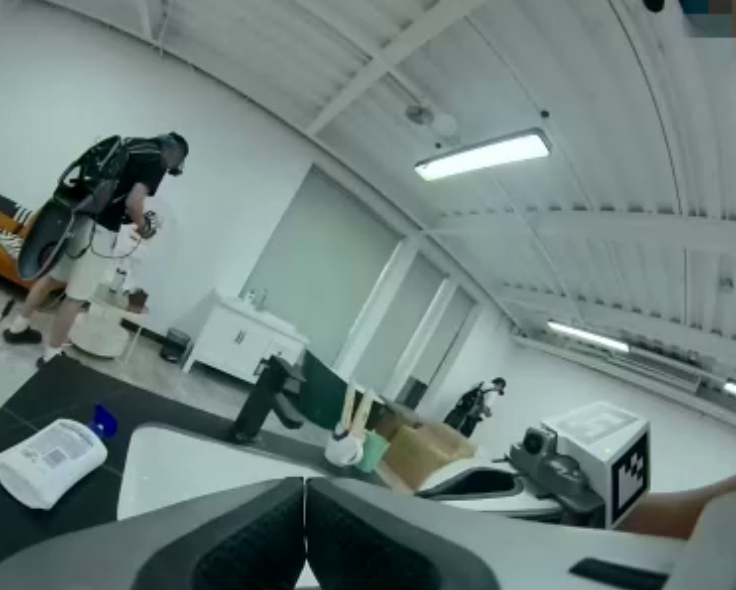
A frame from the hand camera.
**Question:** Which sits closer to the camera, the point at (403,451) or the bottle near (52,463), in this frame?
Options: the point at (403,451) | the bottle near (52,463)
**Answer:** the bottle near (52,463)

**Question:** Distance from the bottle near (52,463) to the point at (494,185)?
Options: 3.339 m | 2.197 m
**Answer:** 3.339 m

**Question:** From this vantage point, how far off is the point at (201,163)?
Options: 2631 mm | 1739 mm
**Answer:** 2631 mm

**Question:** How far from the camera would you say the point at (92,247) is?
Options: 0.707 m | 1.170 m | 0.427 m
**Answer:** 1.170 m

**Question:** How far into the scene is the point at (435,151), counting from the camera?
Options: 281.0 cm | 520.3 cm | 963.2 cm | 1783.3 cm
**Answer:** 281.0 cm

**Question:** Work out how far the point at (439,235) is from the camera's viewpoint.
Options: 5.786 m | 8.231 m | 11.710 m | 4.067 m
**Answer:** 4.067 m

